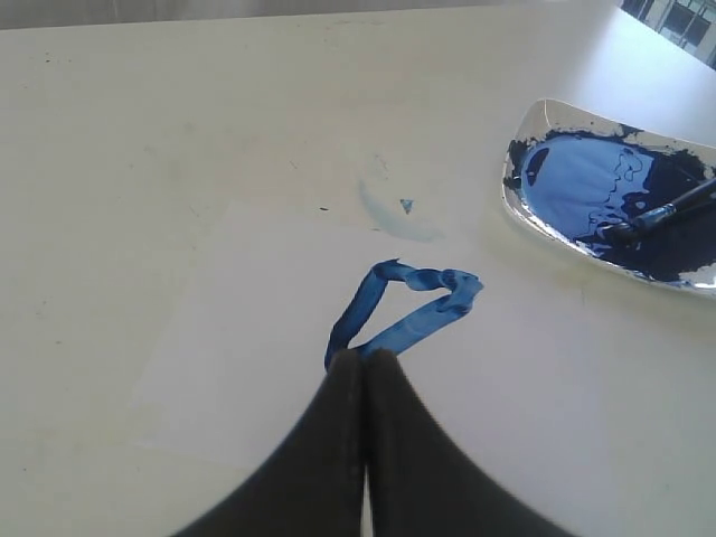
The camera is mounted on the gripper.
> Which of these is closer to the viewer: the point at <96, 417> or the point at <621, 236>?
The point at <96, 417>
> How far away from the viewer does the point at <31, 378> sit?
~33.2 centimeters
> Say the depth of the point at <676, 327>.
~42.9 centimeters
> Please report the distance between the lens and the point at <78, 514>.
~28.2 centimeters
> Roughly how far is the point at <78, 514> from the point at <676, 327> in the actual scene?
~42.0 centimeters
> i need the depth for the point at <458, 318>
~40.7 centimeters
